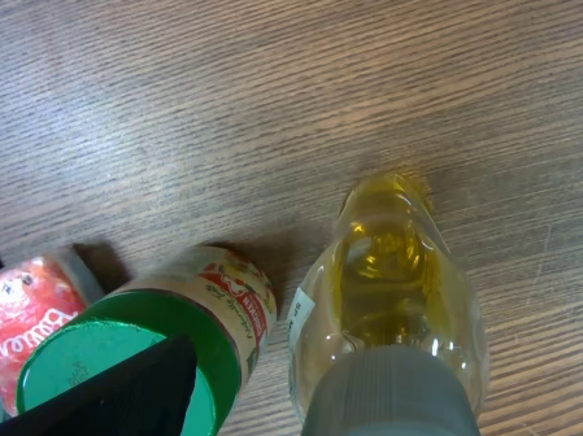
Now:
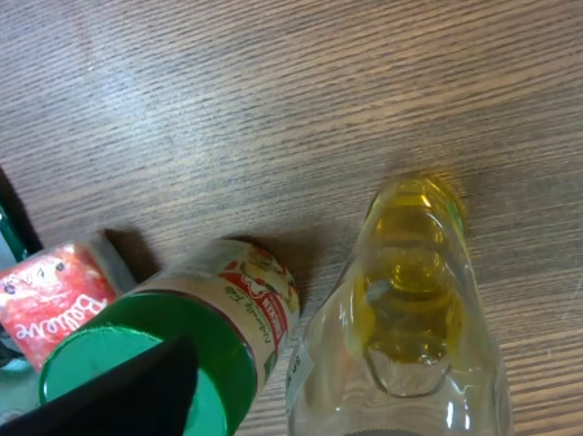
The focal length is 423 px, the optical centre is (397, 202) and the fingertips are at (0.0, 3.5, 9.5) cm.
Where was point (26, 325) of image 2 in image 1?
out of view
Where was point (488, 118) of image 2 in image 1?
[448, 120]
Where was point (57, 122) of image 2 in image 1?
[23, 137]
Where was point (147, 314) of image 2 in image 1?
[132, 308]
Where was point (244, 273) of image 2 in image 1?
[223, 273]
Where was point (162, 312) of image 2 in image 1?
[147, 306]
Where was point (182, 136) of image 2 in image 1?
[155, 147]
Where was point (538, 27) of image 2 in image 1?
[486, 38]
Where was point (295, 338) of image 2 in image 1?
[272, 342]
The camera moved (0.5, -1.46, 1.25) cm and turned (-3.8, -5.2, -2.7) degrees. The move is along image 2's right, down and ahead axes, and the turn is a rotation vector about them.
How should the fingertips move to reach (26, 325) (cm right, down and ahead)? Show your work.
In image 1: out of view, so can't triangulate
Depth ≈ 19.6 cm
Right of the camera ≈ -17.4 cm
Down from the camera ≈ 5.8 cm
Offset = (right, down, depth) - fingertips = (-17.4, 5.8, 19.6) - (0.0, 3.5, 9.5) = (-17.4, 2.3, 10.1) cm
Between the fingers? no
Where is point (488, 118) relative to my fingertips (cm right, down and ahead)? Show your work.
In image 1: (448, 120)
Lens distortion: small
With the camera's turn undone = (448, 120) rotated by (3.8, 5.2, 2.7) degrees = (493, 92)
Parallax in y = 92 - 118 = -26 px
Pixels from centre = 92 - 202 = -110 px
Depth = (focal length × move down - pixels from centre × move ahead) / parallax = (423 × (-1.46) - (-110) × 1.25) / (-26) = (-617.58 - (-137.5)) / (-26) = -480.08 / (-26) = 18.5 cm
Right of the camera = (x - centre x) × depth / focal length = (488 - 397) × 18.5 / 423 = 4.0 cm
Down from the camera = (y - centre y) × depth / focal length = (118 - 202) × 18.5 / 423 = -3.7 cm
Offset = (right, down, depth) - fingertips = (4.0, -3.7, 18.5) - (0.0, 3.5, 9.5) = (4.0, -7.2, 9.0) cm
Between the fingers? no
